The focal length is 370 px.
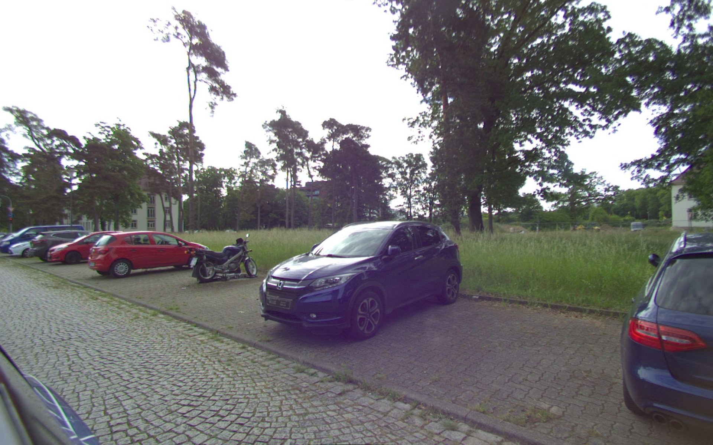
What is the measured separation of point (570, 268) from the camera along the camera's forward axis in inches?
313

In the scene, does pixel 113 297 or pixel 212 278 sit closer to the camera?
pixel 113 297

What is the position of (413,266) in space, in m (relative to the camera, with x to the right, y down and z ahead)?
(0.99, 0.70, 5.88)

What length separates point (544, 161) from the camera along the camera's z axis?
2701cm

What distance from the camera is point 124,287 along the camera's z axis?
10.4 m

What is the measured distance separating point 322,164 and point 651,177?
66373 millimetres

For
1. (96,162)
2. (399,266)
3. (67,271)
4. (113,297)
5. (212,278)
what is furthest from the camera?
(96,162)

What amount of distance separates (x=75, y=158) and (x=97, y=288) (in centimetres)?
4464

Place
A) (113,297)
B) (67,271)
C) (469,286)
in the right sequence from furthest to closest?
(67,271), (113,297), (469,286)

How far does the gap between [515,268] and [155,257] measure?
11.3 meters

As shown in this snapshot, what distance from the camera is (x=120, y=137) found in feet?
191

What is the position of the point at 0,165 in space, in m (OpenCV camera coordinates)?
(-65.84, -10.17, 69.72)

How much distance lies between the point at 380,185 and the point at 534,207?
1322 inches

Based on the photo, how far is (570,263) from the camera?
7.97 metres

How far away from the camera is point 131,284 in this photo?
11.0 meters

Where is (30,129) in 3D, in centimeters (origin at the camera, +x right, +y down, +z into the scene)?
(-4705, -1308, 5433)

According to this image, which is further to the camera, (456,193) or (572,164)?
(572,164)

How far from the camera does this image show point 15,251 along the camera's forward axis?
74.1ft

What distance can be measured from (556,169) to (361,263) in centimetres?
2612

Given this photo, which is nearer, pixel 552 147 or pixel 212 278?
pixel 212 278

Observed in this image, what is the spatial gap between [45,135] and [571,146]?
228ft

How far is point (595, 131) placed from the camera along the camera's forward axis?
90.8 ft

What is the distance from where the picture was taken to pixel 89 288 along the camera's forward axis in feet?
33.9
